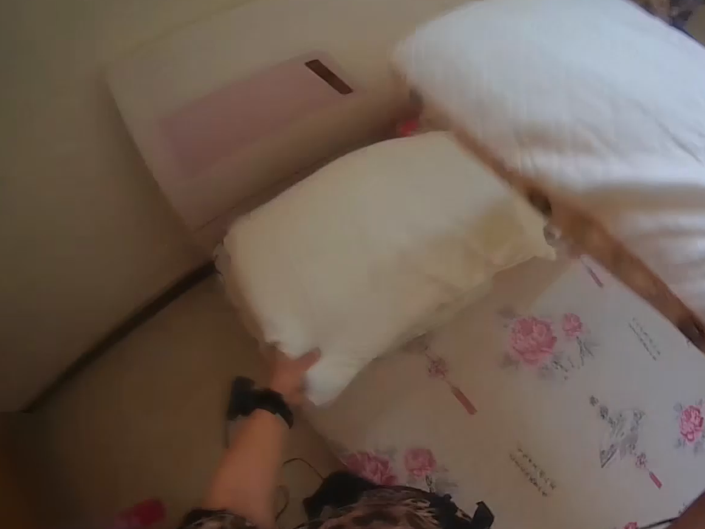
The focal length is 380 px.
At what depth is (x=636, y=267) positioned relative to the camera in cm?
20.9

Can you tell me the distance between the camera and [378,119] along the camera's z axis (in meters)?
0.967

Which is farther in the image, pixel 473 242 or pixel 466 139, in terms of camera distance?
pixel 473 242

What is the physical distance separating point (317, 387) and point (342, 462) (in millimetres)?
397

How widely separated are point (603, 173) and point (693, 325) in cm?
12.9

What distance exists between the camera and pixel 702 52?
0.624 feet

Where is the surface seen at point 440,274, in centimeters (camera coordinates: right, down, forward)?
(17.1, 2.0, 71.6)

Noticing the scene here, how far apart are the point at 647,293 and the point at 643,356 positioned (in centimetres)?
107.8

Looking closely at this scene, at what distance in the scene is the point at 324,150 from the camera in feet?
3.018

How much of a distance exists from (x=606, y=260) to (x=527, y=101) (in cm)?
14.4

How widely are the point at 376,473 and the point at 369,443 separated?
0.083 m

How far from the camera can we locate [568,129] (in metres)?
0.236

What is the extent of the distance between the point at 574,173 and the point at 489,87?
0.358 feet

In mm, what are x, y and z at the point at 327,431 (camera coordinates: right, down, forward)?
(-83, 431, 912)

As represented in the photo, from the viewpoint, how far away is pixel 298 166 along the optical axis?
0.894 meters

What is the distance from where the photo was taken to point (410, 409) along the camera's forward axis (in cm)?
93.1

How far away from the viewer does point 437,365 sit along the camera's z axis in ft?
3.153

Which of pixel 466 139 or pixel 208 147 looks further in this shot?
pixel 208 147

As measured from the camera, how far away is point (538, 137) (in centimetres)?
25.4

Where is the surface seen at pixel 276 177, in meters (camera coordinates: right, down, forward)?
(-0.190, -0.205, 0.879)
